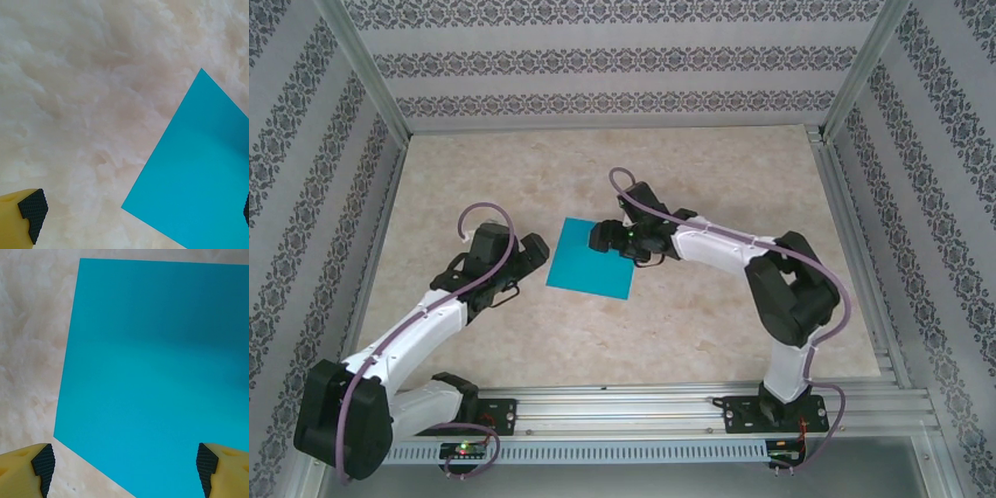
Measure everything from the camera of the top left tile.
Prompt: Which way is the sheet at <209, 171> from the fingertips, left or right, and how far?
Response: Right: 7.7 centimeters.

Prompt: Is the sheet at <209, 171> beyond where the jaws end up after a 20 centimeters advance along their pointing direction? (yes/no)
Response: No.

